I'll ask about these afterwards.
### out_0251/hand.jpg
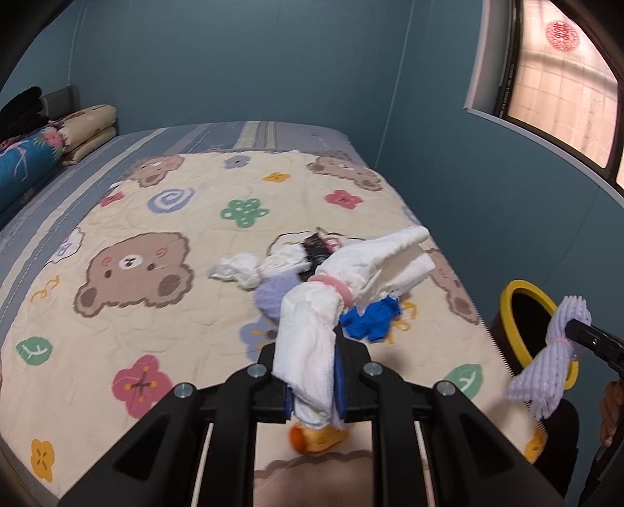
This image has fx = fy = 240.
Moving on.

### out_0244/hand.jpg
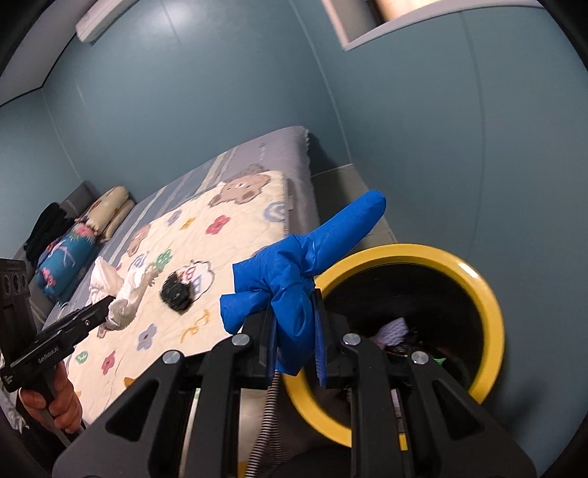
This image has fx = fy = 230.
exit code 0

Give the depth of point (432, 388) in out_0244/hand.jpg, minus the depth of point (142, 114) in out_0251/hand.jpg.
-112.7 cm

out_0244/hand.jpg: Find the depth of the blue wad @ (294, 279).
10.4 cm

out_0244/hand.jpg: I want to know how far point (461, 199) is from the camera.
33.3 cm

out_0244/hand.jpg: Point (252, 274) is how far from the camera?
11.4 cm

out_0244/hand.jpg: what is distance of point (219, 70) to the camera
123.9 cm

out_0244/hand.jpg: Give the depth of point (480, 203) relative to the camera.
26.7 cm

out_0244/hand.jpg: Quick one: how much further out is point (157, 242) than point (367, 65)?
22.5 cm

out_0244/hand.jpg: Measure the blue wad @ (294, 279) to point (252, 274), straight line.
2.4 cm

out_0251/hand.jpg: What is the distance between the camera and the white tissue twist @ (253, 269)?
32.1 cm

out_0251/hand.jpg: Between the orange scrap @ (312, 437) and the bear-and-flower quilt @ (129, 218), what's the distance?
52.2 cm

